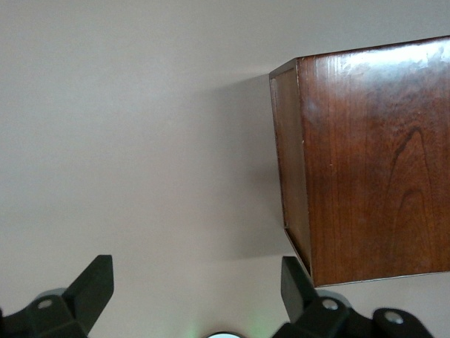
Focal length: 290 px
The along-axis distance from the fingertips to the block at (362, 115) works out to 0.24 m.
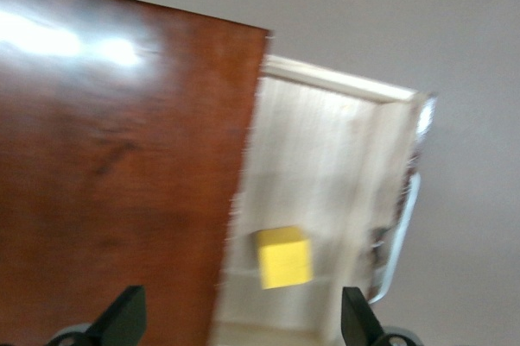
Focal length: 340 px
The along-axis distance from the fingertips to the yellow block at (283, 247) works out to 0.19 m.
